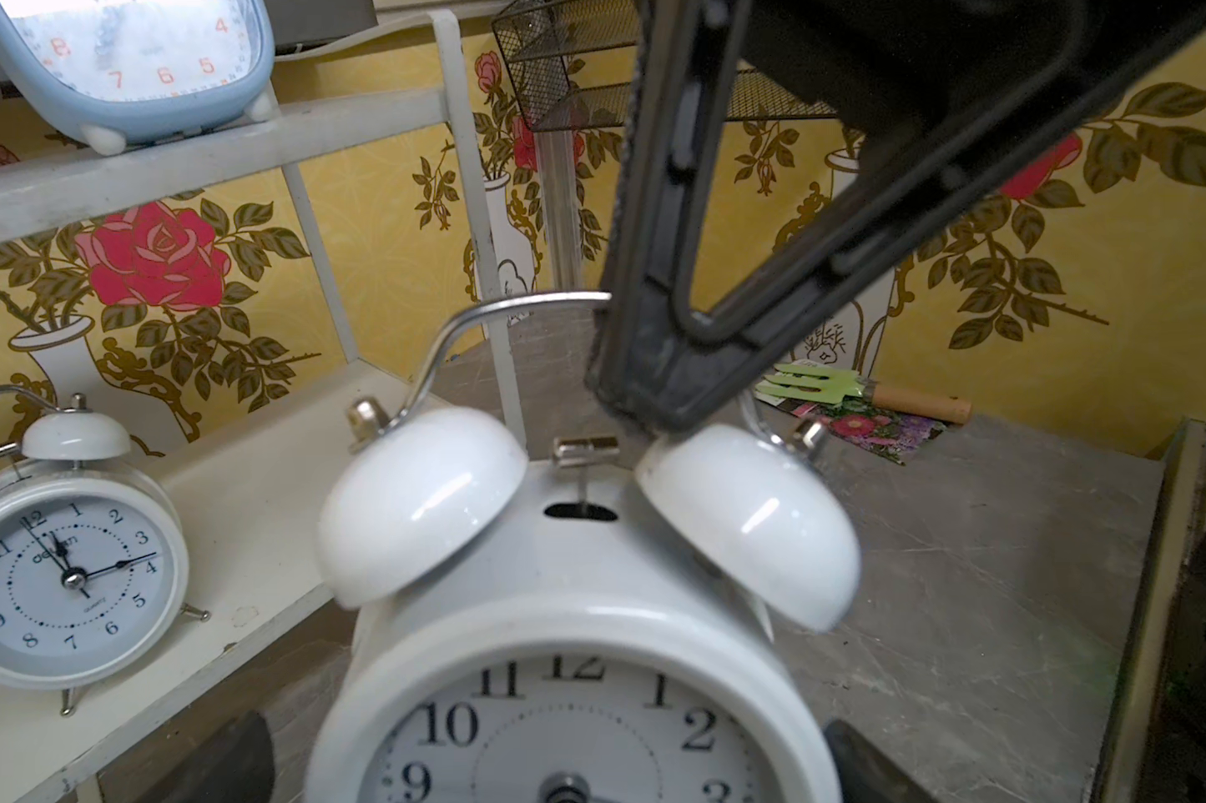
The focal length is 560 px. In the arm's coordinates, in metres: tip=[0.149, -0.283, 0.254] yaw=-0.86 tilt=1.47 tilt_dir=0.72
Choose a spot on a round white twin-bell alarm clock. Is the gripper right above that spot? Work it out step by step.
Round white twin-bell alarm clock: at (62, 568)
Where the gripper would land: (526, 748)
Error right in the image ~ -0.177 m
Error up in the image ~ 0.096 m
Image right, in the arm's axes = (cos(yaw), sin(yaw)) = (cos(-0.86), sin(-0.86)) = (0.652, -0.758)
Image up, in the arm's axes = (-sin(yaw), cos(yaw)) = (0.758, 0.652)
Move = error right * image right + error up * image up = -0.177 * (0.652, -0.758) + 0.096 * (0.758, 0.652) = (-0.043, 0.197) m
Goal = tip + move = (0.149, -0.283) + (-0.043, 0.197) = (0.106, -0.086) m
Distance to move = sqrt((-0.043)**2 + 0.197**2) = 0.202 m
Lined up (within 0.02 m)? 0.202 >= 0.02, so no
